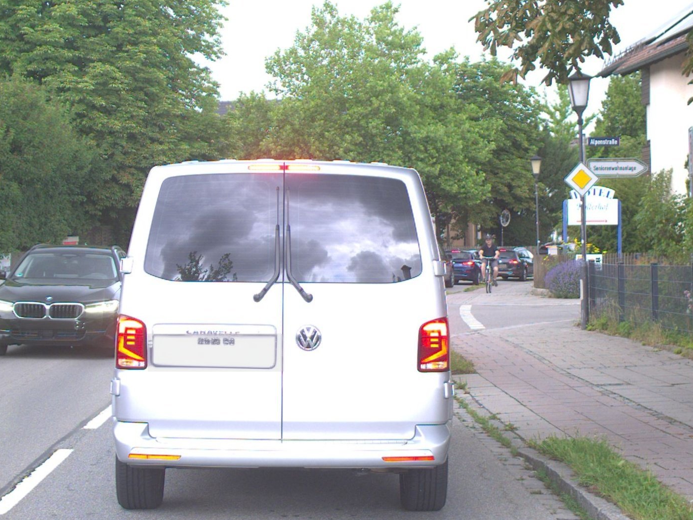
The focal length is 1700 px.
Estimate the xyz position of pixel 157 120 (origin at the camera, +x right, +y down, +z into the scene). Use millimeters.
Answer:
(-6397, -4671, 57296)

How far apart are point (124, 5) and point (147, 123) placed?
416 cm

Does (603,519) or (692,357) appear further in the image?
(692,357)

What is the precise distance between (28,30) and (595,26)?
150 ft

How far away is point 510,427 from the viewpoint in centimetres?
1409

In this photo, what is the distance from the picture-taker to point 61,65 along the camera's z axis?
183ft

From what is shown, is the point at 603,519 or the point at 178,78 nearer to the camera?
the point at 603,519

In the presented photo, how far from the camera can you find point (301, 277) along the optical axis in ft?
28.7

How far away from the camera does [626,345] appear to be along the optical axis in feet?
76.3

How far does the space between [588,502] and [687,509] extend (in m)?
1.01

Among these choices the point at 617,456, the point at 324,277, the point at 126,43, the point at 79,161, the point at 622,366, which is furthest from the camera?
the point at 126,43

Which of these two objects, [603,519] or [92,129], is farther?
[92,129]

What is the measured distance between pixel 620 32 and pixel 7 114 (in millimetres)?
33075

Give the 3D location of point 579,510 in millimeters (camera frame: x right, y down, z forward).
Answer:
(1335, 1429, 9783)

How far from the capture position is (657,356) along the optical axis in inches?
838

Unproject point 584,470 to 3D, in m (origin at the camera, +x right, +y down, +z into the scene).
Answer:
(1.48, 1.30, 10.60)

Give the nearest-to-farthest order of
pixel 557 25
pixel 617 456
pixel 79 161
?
pixel 617 456, pixel 557 25, pixel 79 161

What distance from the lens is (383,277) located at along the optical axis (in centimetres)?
880

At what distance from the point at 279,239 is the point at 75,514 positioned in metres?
2.01

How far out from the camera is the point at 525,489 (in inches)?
417

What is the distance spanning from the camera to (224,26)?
61.1 m

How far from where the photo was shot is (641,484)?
9663 mm

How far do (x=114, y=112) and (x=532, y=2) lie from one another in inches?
1676
